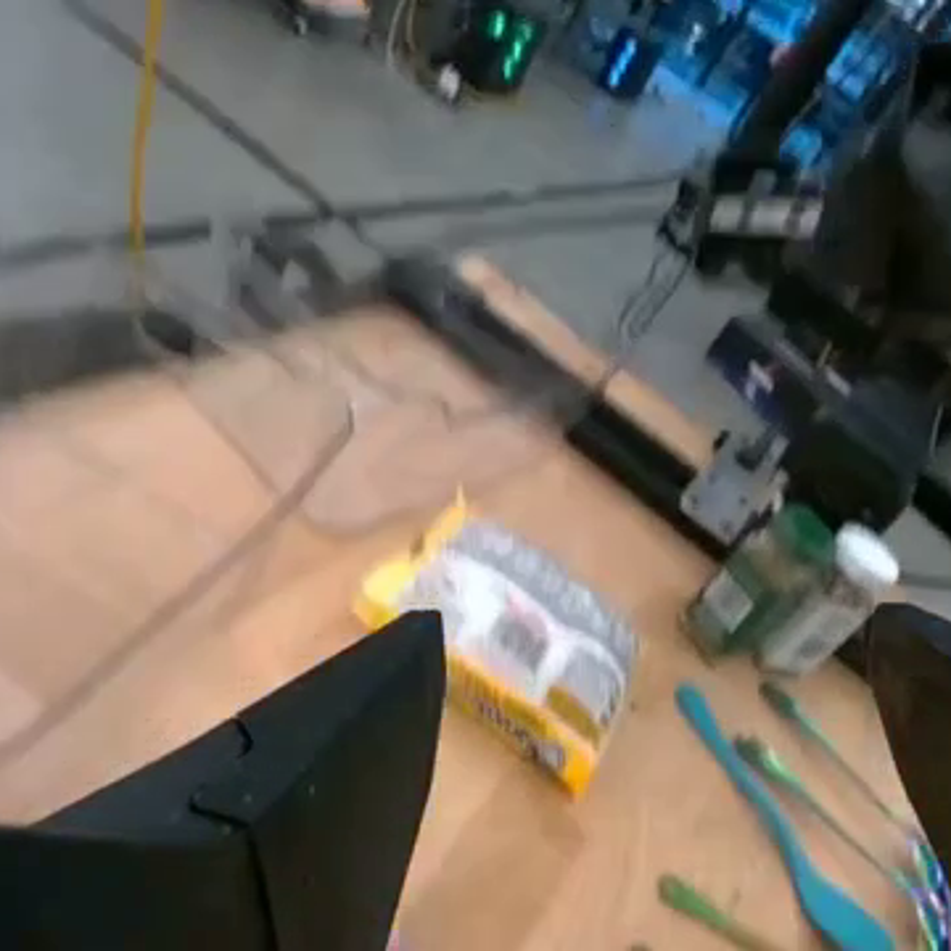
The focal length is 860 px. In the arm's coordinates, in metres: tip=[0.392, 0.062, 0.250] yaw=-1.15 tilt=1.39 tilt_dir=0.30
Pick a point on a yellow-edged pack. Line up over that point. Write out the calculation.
Yellow-edged pack: pixel (508, 651)
Spot straight below the gripper: below the image
Error right in the image ≈ 0.077 m
Error up in the image ≈ 0.225 m
Image right, in the arm's axes = (cos(yaw), sin(yaw)) = (cos(-1.15), sin(-1.15)) = (0.408, -0.913)
Image up, in the arm's axes = (-sin(yaw), cos(yaw)) = (0.913, 0.408)
Move = error right × image right + error up × image up = 0.077 × (0.408, -0.913) + 0.225 × (0.913, 0.408) = (0.237, 0.021) m
Goal = tip + move = (0.392, 0.062) + (0.237, 0.021) = (0.629, 0.083) m
Length of the move = √(0.237² + 0.021²) = 0.238 m
Lined up already (within 0.02 m)? 0.238 ≥ 0.02, so no
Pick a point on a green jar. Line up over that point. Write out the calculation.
Green jar: pixel (785, 587)
Spot straight below the gripper: below the image
Error right in the image ≈ 0.230 m
Error up in the image ≈ 0.315 m
Image right, in the arm's axes = (cos(yaw), sin(yaw)) = (cos(-1.15), sin(-1.15)) = (0.408, -0.913)
Image up, in the arm's axes = (-sin(yaw), cos(yaw)) = (0.913, 0.408)
Move = error right × image right + error up × image up = 0.230 × (0.408, -0.913) + 0.315 × (0.913, 0.408) = (0.381, -0.081) m
Goal = tip + move = (0.392, 0.062) + (0.381, -0.081) = (0.773, -0.019) m
Length of the move = √(0.381² + (-0.081)²) = 0.390 m
Lined up already (within 0.02 m)? 0.390 ≥ 0.02, so no
